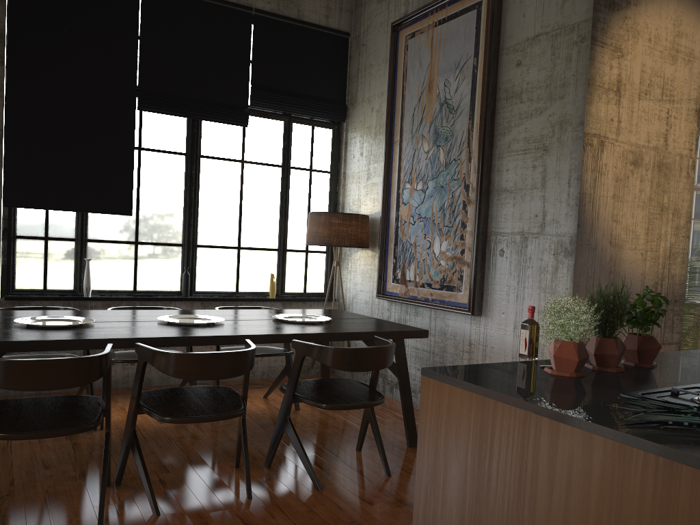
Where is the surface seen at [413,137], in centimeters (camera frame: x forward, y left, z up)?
(647, -68, 154)

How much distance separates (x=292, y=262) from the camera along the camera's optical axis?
7.69 meters

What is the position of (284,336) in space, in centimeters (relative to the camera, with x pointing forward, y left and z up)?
(448, 49, -40)

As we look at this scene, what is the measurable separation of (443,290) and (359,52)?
3469 millimetres

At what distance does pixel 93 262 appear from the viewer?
6.51 m

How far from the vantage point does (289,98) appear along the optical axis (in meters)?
7.36

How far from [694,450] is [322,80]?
7045 mm

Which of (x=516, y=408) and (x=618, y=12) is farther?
(x=618, y=12)

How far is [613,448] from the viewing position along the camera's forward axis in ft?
4.67

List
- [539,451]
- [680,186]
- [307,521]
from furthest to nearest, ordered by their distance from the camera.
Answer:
[680,186], [307,521], [539,451]

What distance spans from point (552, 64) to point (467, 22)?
3.94 ft

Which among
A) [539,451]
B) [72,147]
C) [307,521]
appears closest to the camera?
[539,451]

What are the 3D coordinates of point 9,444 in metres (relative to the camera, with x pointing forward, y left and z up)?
(4.69, 2.64, -1.26)

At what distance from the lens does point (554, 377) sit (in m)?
2.02

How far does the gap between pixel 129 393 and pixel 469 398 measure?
212 inches

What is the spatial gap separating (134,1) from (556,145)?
4.65 meters

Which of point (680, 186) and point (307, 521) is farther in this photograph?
point (680, 186)

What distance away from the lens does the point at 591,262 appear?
4.82 m

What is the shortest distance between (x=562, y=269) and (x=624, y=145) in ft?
3.77

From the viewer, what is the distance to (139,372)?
378 cm

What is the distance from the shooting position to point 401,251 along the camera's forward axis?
663 cm

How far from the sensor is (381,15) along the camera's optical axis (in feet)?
23.6

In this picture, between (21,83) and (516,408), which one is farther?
(21,83)
